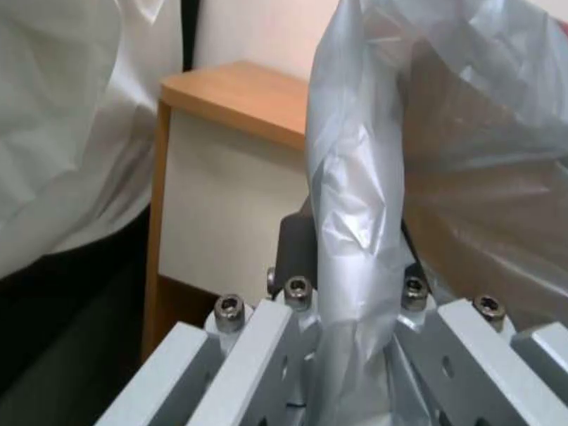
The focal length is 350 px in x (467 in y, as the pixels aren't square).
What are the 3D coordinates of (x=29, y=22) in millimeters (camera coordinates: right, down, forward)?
(-127, -72, 177)

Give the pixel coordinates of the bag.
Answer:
(356, 180)

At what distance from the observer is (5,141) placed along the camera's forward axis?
7.59 inches

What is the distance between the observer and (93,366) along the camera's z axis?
51.8 centimetres

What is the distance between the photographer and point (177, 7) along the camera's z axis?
51.1 centimetres

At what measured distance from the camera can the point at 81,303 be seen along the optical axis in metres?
0.448

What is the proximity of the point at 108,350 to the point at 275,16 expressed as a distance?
493 millimetres

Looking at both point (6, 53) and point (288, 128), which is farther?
point (288, 128)

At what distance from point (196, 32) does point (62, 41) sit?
1.560 ft

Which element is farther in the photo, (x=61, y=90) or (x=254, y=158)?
(x=254, y=158)

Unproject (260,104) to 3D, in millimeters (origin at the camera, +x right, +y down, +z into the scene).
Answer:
(-24, -86, 359)

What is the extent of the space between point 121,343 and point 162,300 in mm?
217

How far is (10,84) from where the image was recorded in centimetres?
18.5

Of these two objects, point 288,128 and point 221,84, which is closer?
point 288,128

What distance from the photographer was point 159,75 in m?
0.458

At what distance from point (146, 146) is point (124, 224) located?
0.088 meters

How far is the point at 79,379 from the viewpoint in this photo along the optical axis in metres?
0.494

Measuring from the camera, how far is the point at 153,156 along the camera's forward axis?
1.594 ft
